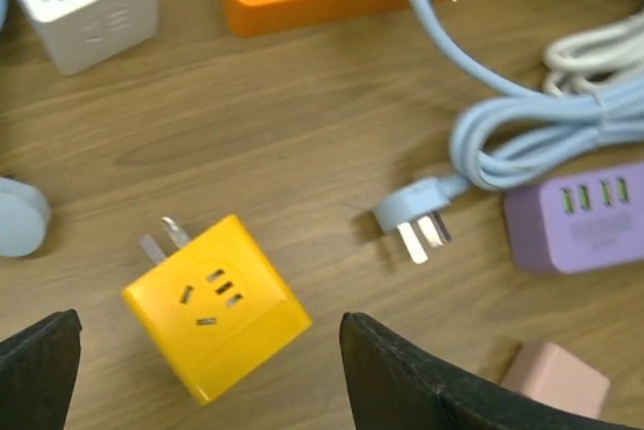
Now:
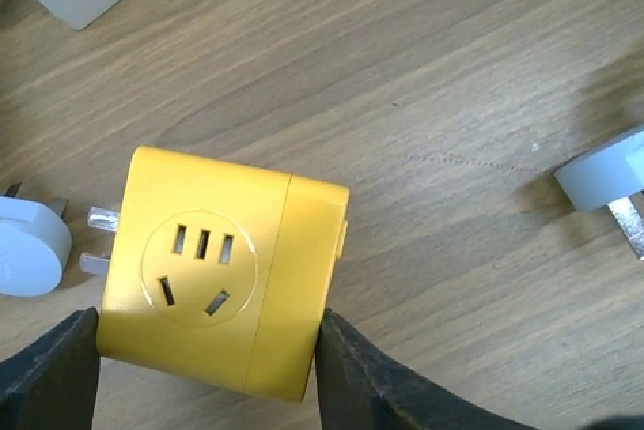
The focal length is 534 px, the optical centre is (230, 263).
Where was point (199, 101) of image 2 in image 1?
[150, 137]
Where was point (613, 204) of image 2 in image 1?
[400, 226]
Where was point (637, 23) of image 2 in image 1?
[421, 130]
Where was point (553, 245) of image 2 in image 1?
[371, 256]
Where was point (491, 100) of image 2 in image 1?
[338, 162]
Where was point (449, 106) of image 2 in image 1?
[313, 163]
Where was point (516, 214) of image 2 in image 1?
[350, 234]
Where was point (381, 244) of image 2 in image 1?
[265, 246]
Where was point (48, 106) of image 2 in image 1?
[37, 125]
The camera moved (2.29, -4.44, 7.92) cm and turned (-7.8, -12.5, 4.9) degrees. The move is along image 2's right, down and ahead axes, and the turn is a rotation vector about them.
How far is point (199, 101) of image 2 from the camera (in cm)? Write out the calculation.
Same point in image 1: (150, 137)
Lens distortion: small
Corrected for the turn = (150, 137) rotated by (7.8, 12.5, -4.9) degrees = (252, 62)
Parallax in x = 252 - 199 = 53 px
Pixels from centre = 252 - 230 = 22 px
Depth = (focal length × move right - pixels from centre × move ahead) / parallax = (534 × 2.29 - 22 × 7.92) / 53 = (1222.86 - 174.24) / 53 = 1048.62 / 53 = 19.8 cm
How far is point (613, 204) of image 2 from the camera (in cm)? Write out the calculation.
Same point in image 1: (400, 226)
Lens distortion: small
Corrected for the turn = (400, 226) rotated by (7.8, 12.5, -4.9) degrees = (538, 122)
Parallax in y = 122 - 204 = -82 px
Pixels from centre = 122 - 263 = -141 px
Depth = (focal length × move down - pixels from centre × move ahead) / parallax = (534 × (-4.44) - (-141) × 7.92) / (-82) = (-2370.96 - (-1116.72)) / (-82) = -1254.24 / (-82) = 15.3 cm
